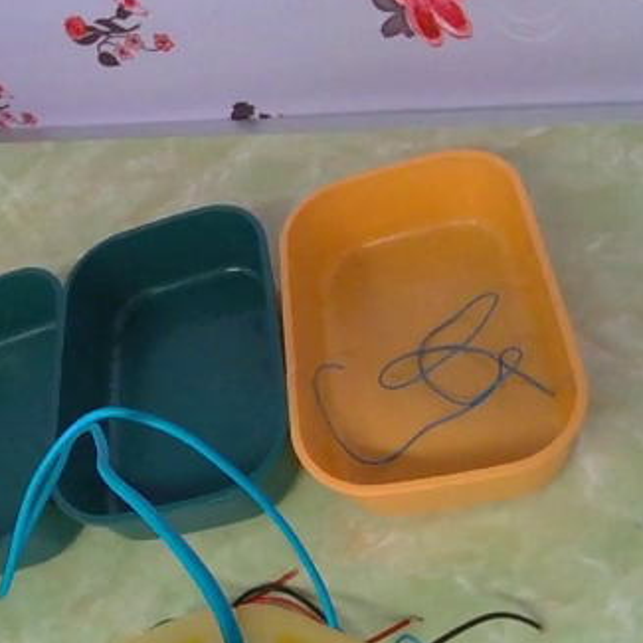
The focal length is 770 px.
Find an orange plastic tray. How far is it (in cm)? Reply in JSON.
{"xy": [392, 248], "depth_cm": 57.8}
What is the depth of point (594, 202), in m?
0.54
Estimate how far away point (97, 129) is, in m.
0.85
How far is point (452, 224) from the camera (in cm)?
56.4
